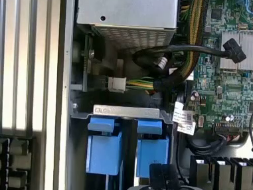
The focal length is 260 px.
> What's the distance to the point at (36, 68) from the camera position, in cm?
34.5 centimeters
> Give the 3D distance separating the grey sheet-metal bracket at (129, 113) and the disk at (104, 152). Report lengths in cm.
3.2 centimeters
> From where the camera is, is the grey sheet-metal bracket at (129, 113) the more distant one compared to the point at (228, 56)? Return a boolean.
false
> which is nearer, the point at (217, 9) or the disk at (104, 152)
the disk at (104, 152)
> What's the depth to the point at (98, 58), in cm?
20.3 centimeters
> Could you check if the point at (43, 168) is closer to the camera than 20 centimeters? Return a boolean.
false
